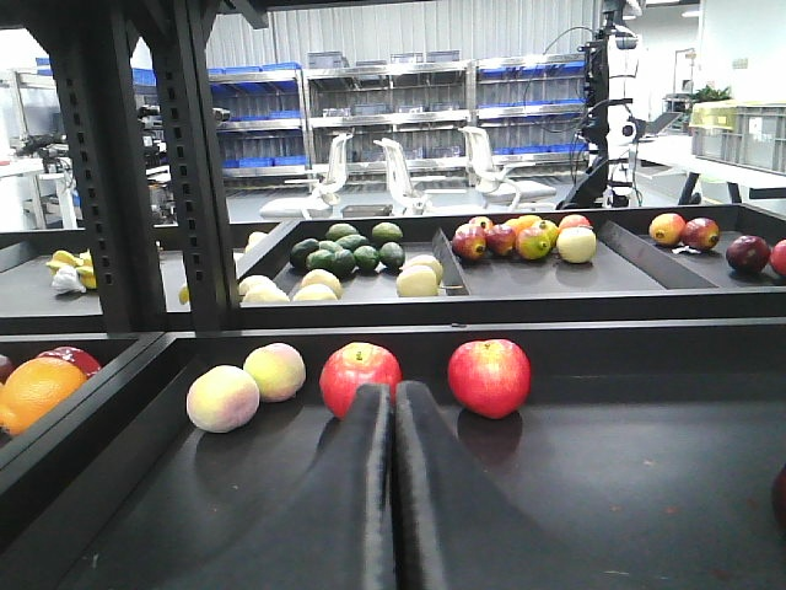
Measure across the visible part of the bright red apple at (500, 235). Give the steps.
True size: about 7.4 cm
Edges: (500, 224), (500, 255)
Size in the image = 255 - 224 = 31 px
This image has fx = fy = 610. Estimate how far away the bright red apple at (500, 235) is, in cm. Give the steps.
Distance from the camera = focal length * true size / size in the image = 610 * 7.4 / 31 = 145.6 cm
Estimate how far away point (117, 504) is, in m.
0.599
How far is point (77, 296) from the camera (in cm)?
131.1
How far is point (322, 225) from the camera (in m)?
1.629
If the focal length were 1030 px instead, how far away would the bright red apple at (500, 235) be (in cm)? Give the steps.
Distance from the camera = focal length * true size / size in the image = 1030 * 7.4 / 31 = 245.9 cm
